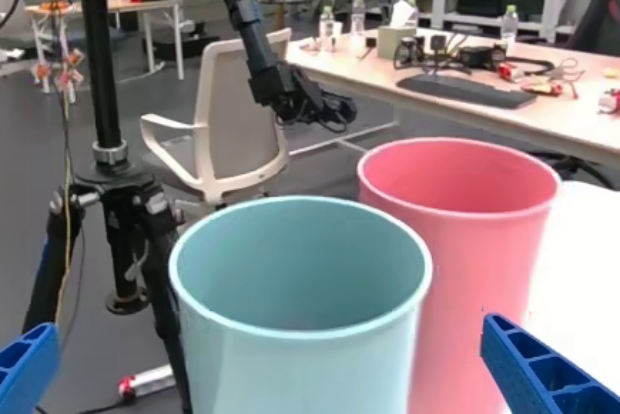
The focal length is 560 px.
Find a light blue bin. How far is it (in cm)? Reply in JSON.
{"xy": [300, 389], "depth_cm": 29.8}
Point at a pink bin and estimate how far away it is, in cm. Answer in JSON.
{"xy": [471, 289], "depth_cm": 42.3}
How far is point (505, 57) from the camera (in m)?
2.144
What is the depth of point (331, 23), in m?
2.460
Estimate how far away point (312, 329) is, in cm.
45.1
